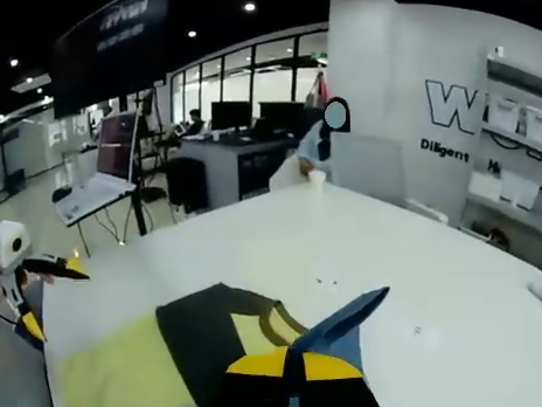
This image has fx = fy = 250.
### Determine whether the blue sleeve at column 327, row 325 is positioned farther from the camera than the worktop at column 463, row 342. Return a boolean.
false

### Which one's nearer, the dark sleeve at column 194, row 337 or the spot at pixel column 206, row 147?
the dark sleeve at column 194, row 337

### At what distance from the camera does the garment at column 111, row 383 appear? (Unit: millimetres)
245 mm

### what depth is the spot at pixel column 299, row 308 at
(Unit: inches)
16.8 in

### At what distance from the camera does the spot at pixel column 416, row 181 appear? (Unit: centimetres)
223.8 cm

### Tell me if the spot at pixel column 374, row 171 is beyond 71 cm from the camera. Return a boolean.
true

